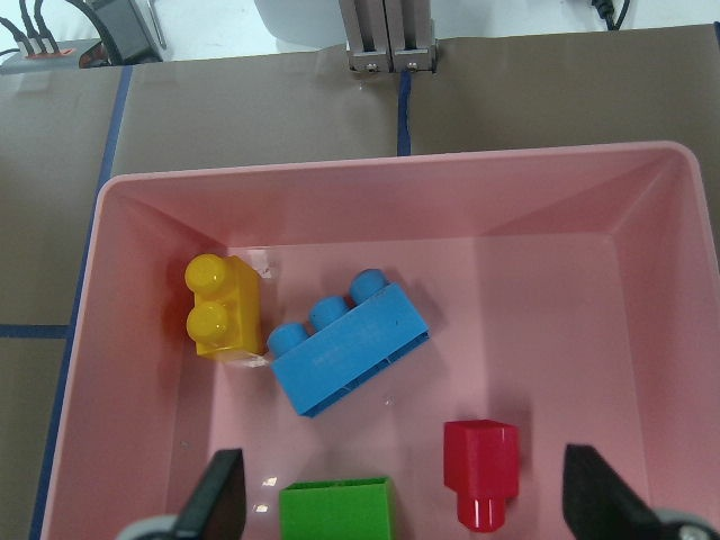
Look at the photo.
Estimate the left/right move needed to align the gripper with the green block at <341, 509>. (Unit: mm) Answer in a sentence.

The lateral move that lines the hand up with the green block at <341, 509> is 24mm left.

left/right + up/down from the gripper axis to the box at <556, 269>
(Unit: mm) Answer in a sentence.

In gripper coordinates, pointing the fingers straight at the box at <556, 269> calls for a shift of 118mm right and 37mm up.

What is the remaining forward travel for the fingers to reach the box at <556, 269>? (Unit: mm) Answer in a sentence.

For the fingertips to be even with the box at <556, 269>, the arm must advance 198mm.

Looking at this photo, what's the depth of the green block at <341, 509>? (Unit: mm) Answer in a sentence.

Along the camera's viewing axis, the green block at <341, 509> is 301mm out.

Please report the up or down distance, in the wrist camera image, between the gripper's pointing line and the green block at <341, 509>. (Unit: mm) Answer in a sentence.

Looking through the wrist camera, the vertical separation between the gripper's forward line and the green block at <341, 509> is 95mm down.

